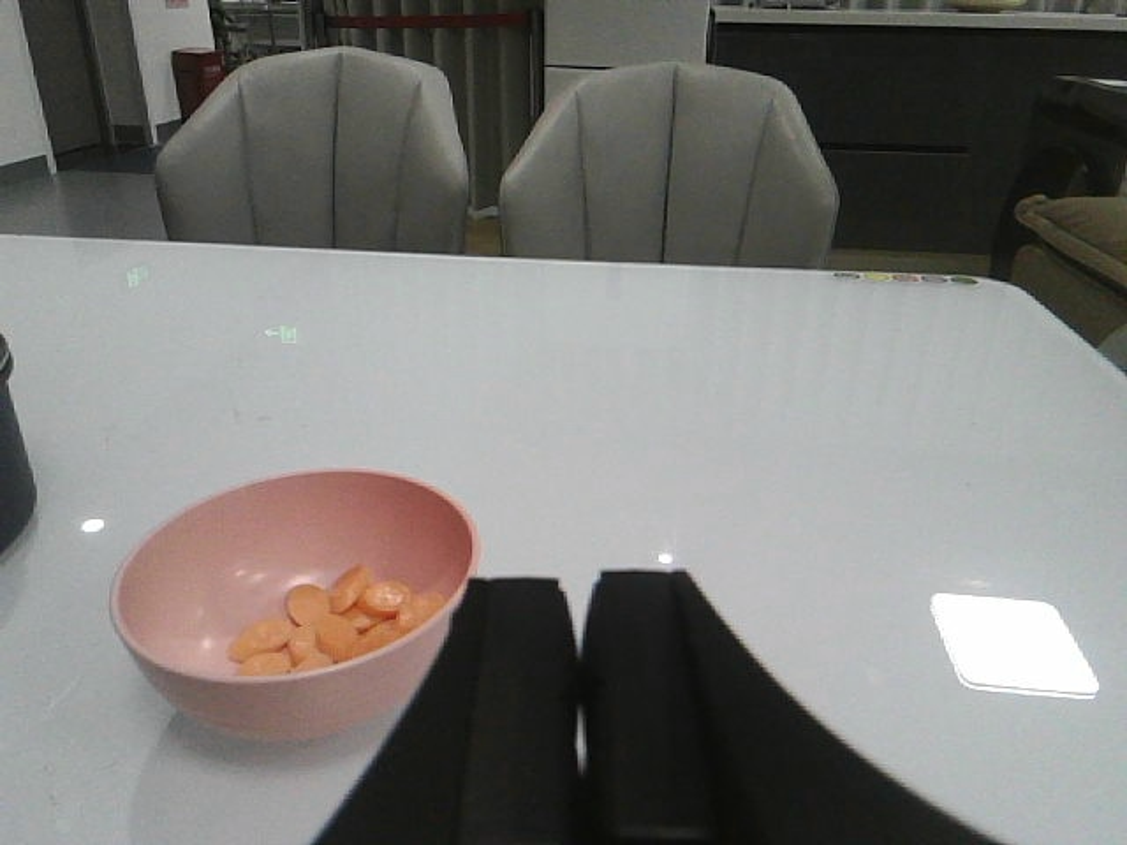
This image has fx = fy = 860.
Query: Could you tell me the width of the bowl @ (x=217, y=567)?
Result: 0.125 m
